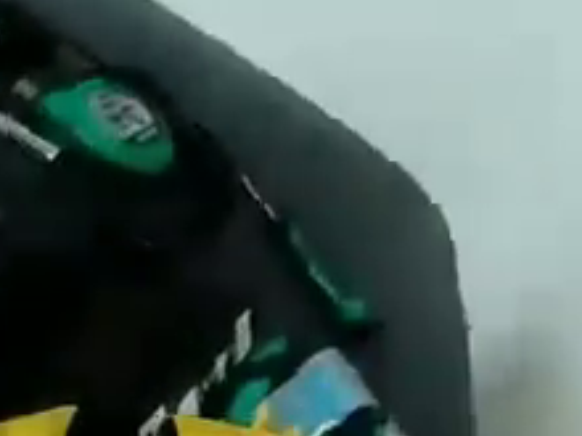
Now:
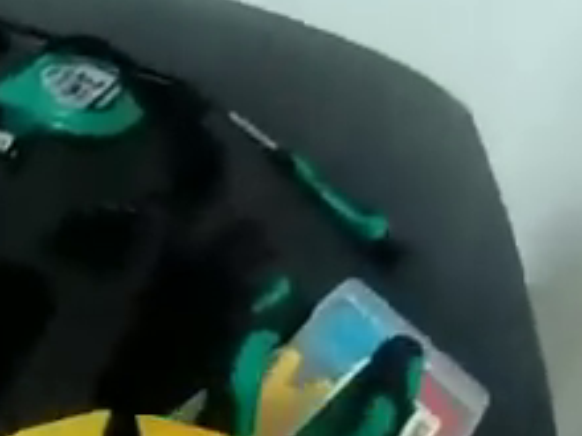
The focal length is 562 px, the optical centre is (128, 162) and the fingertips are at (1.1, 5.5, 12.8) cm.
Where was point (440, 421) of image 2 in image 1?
out of view
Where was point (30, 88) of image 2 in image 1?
[77, 106]
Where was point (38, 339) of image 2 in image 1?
[59, 349]
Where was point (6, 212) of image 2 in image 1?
[41, 220]
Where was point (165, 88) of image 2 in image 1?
[196, 138]
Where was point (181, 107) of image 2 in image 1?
[211, 160]
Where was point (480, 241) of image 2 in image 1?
[440, 342]
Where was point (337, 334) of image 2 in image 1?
[313, 393]
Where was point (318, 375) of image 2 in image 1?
[292, 426]
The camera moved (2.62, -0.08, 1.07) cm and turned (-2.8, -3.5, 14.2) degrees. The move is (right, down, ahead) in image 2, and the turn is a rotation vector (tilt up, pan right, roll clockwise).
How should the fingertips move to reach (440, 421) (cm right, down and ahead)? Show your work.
Same point in image 1: out of view, so can't triangulate
Depth by eye ≈ 14.7 cm
Right of the camera ≈ 10.1 cm
Down from the camera ≈ 8.4 cm
From the fingertips = (right, down, depth) - fingertips = (10.1, 8.4, 14.7) - (1.1, 5.5, 12.8) = (9.0, 2.9, 1.9) cm
Would the fingertips close on that exact spot? no
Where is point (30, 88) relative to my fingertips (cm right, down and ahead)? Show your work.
Same point in image 1: (77, 106)
Lens distortion: small
With the camera's turn undone = (77, 106) rotated by (2.8, 3.5, -14.2) degrees = (95, 89)
Disparity in x = 95 - 30 = 65 px
Pixels from centre = 95 - 128 = -33 px
Depth = (focal length × move right - pixels from centre × move ahead) / disparity = (562 × 2.62 - (-33) × 1.07) / 65 = (1472.44 - (-35.31)) / 65 = 1507.75 / 65 = 23.2 cm
Right of the camera = (x - centre x) × depth / focal length = (30 - 128) × 23.2 / 562 = -4.0 cm
Down from the camera = (y - centre y) × depth / focal length = (88 - 162) × 23.2 / 562 = -3.1 cm
From the fingertips = (right, down, depth) - fingertips = (-4.0, -3.1, 23.2) - (1.1, 5.5, 12.8) = (-5.1, -8.6, 10.4) cm
Would the fingertips close on that exact spot? no
